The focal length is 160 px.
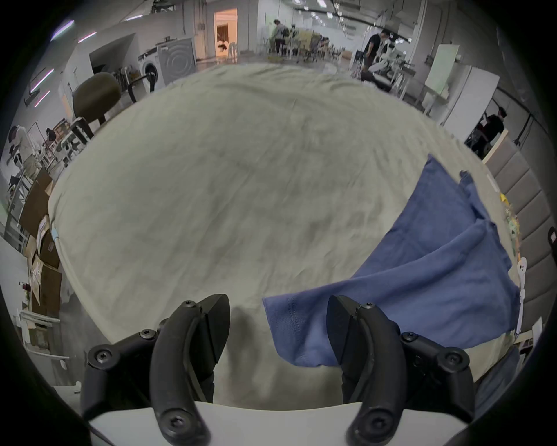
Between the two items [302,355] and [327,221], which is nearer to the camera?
[302,355]

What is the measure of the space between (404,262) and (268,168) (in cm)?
18.8

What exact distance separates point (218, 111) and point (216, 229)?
0.263 meters

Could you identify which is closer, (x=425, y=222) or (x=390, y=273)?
(x=390, y=273)

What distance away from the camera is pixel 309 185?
180 millimetres

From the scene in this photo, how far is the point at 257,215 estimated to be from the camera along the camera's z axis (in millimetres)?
158

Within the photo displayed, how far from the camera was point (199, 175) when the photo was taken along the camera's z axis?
17.9cm

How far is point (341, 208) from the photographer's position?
168 millimetres

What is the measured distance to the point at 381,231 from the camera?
0.517 ft

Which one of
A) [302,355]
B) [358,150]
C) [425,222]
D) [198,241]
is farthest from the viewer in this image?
[358,150]

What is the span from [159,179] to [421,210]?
0.356 metres

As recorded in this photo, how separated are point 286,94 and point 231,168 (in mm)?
289

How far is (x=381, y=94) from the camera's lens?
50.1cm

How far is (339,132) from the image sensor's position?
243mm

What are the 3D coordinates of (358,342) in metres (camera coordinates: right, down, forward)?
(0.038, 0.057, 0.060)

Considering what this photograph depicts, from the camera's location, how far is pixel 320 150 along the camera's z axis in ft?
0.697

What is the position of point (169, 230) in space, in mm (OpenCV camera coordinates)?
(-111, 7, 144)

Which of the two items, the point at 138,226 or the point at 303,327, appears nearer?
the point at 303,327

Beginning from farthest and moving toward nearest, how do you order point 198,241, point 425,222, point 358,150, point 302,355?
point 358,150, point 425,222, point 198,241, point 302,355

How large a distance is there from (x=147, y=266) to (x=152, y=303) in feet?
0.119

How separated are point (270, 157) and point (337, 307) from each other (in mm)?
180

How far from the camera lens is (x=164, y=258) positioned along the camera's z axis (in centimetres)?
13.0

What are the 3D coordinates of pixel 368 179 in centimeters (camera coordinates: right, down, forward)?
(11.9, -5.9, 19.4)
